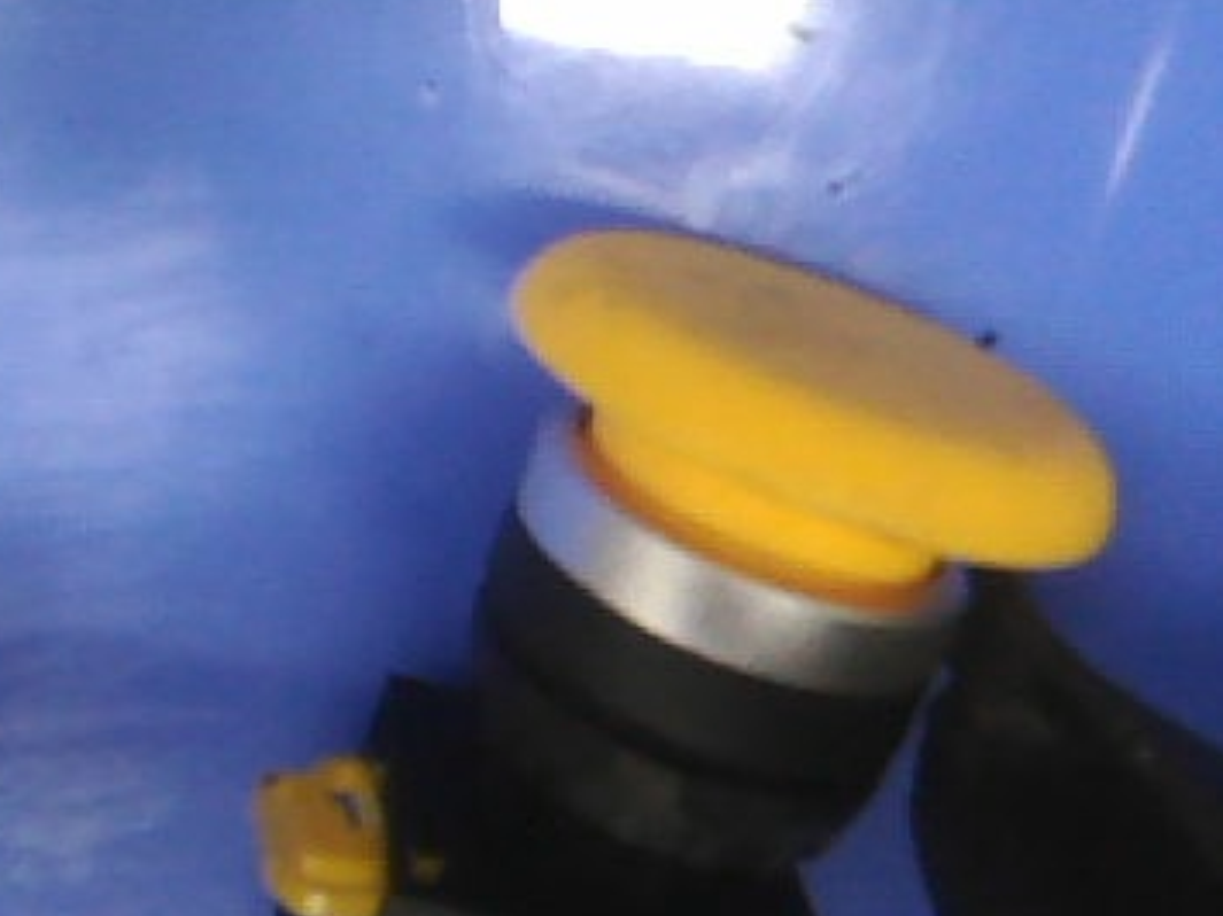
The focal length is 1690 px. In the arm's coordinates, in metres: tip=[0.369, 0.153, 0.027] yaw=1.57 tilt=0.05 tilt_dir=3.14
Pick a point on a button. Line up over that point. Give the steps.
Button: at (735, 666)
Where the gripper would land: (385, 868)
Gap right in the picture ≈ 0.020 m
Gap up in the picture ≈ 0.021 m
Picture right, in the arm's axes = (cos(yaw), sin(yaw)) = (cos(1.57), sin(1.57)) = (0.001, 1.000)
Picture up, in the arm's axes = (-sin(yaw), cos(yaw)) = (-1.000, 0.001)
Move = gap right × picture right + gap up × picture up = 0.020 × (0.001, 1.000) + 0.021 × (-1.000, 0.001) = (-0.021, 0.020) m
New position = tip + move = (0.369, 0.153) + (-0.021, 0.020) = (0.348, 0.173) m
Length of the move = √((-0.021)² + 0.020²) = 0.029 m
Lined up to begin with (within 0.02 m)? 0.029 ≥ 0.02, so no
